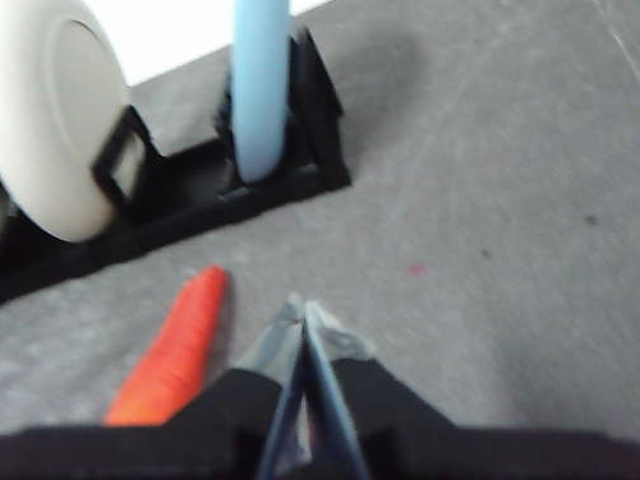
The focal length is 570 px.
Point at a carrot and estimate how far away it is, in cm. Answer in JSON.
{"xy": [165, 378], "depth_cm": 28.3}
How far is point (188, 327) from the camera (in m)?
0.321
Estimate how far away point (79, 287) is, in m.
0.445
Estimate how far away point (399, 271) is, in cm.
31.9
